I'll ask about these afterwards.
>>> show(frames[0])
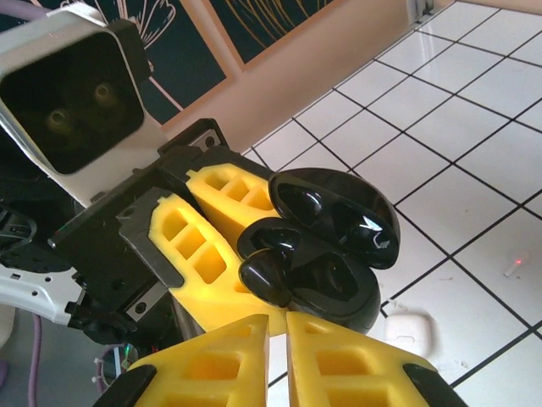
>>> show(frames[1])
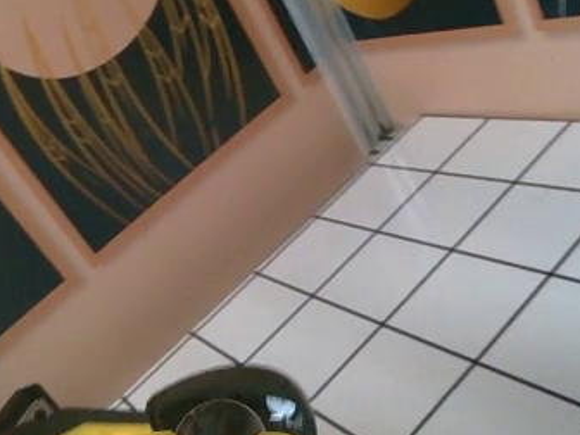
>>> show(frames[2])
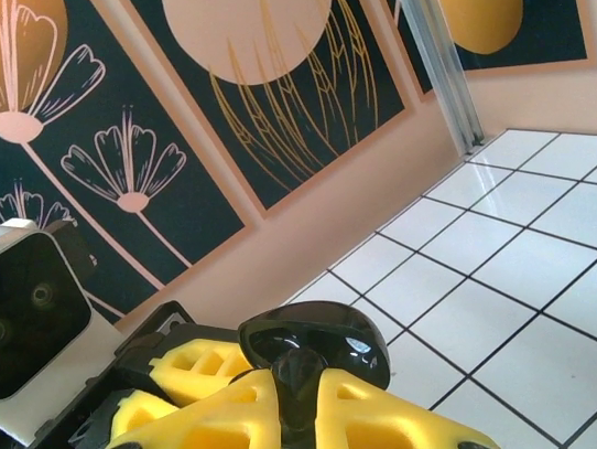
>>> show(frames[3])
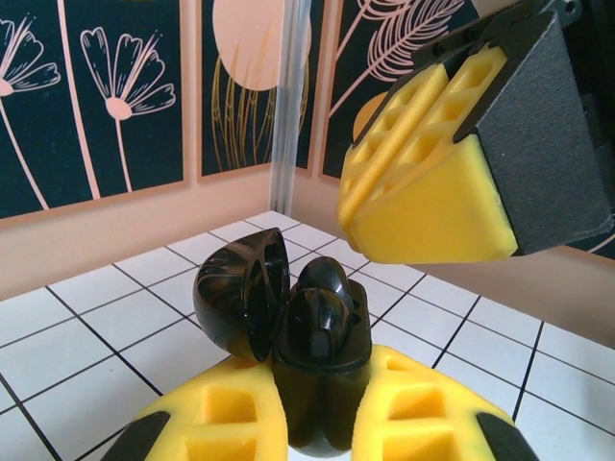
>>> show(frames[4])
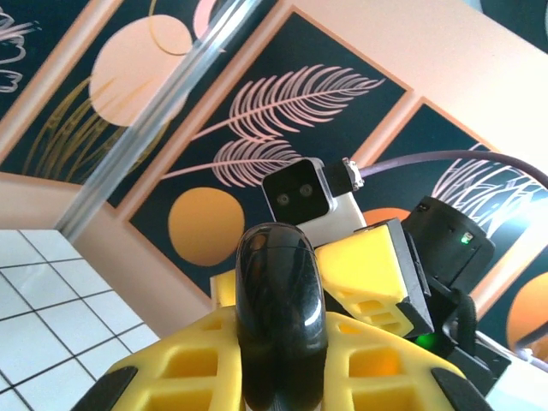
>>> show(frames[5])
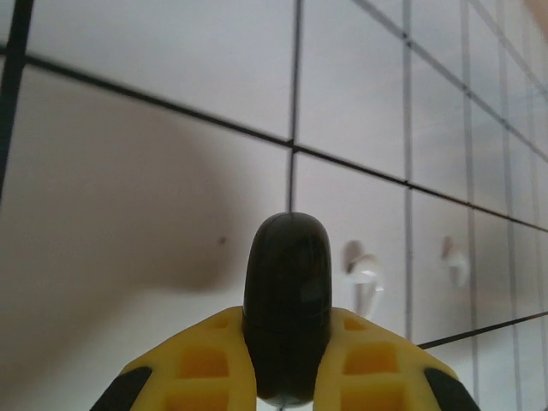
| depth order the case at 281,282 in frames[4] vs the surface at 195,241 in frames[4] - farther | the surface at 195,241 in frames[4] |
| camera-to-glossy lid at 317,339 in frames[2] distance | 10.8 centimetres |
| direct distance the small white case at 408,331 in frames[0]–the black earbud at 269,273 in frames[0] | 32.2 centimetres |
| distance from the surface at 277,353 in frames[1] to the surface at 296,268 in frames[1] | 12.6 centimetres |
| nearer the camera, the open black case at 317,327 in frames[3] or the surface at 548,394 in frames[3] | the open black case at 317,327 in frames[3] |
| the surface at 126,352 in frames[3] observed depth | 45.5 centimetres |
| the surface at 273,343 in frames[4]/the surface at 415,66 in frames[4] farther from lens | the surface at 415,66 in frames[4] |
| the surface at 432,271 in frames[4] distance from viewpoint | 25.1 centimetres |
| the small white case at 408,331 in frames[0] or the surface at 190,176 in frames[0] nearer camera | the surface at 190,176 in frames[0] |
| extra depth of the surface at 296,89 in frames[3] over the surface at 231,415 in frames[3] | 76.8 centimetres |
